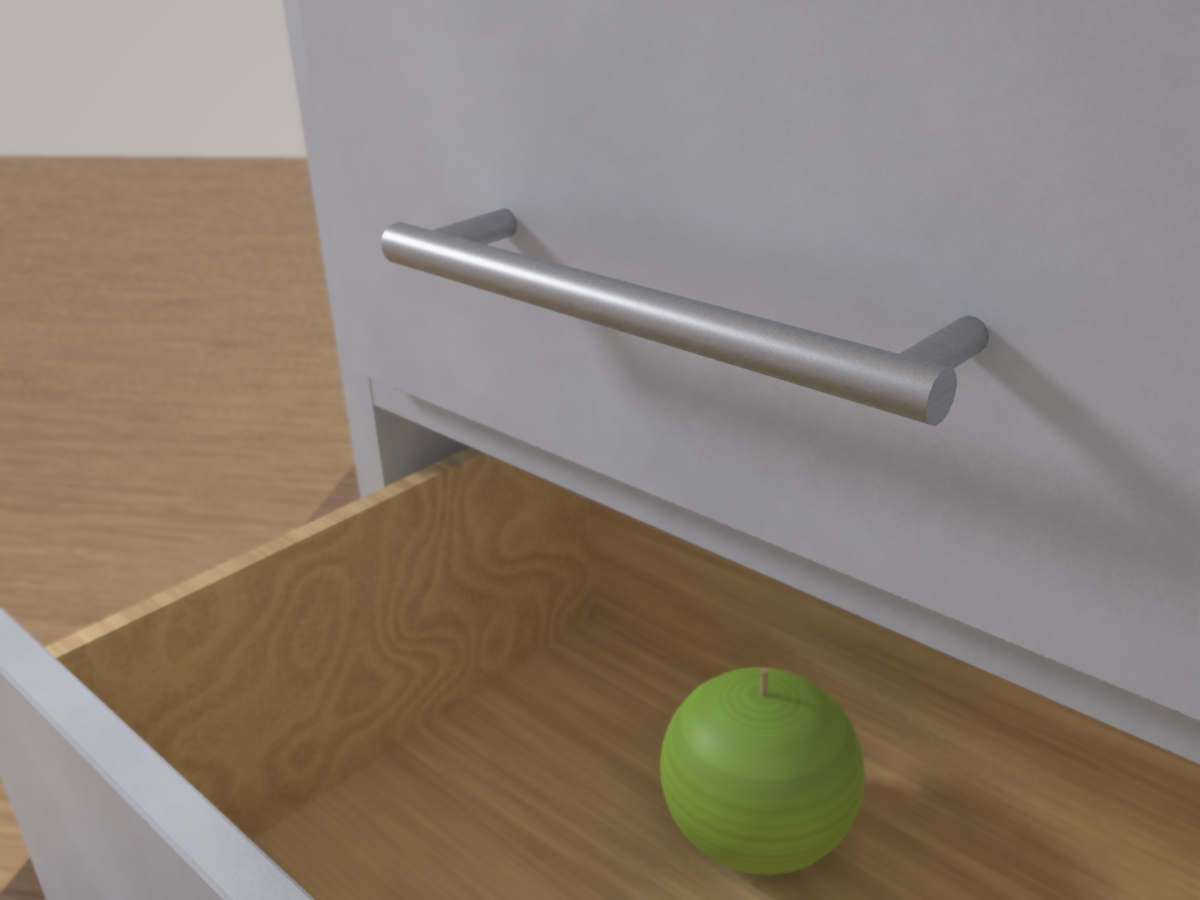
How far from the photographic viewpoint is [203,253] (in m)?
4.021

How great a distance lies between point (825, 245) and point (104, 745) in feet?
0.652

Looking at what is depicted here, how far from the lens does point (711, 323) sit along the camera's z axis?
0.231 meters

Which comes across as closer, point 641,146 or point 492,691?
point 641,146

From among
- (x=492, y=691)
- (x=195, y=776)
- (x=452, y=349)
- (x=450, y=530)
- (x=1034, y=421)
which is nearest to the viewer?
(x=1034, y=421)

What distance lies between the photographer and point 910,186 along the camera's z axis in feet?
0.745

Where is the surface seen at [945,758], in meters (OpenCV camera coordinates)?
(0.124, 0.111, 0.413)

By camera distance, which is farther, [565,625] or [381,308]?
[565,625]

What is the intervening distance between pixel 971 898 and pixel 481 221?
10.68 inches

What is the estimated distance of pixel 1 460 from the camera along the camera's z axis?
2634mm

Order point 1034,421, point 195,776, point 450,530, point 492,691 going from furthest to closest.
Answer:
point 492,691
point 450,530
point 195,776
point 1034,421

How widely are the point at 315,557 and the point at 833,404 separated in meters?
0.212

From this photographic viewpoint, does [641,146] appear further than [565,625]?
No

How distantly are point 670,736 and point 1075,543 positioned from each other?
0.190m

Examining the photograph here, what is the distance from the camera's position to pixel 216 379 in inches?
118.39

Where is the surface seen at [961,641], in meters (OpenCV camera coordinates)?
(0.087, 0.046, 0.274)

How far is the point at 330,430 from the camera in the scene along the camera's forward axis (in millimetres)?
2704

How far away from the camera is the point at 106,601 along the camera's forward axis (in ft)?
6.889

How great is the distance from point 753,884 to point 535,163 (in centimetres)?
25.0

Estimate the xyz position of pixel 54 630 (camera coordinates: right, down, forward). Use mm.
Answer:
(-964, 319, 2025)

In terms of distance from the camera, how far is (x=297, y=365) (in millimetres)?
3070

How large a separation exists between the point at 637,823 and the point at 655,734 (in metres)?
0.048

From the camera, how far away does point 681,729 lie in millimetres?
382
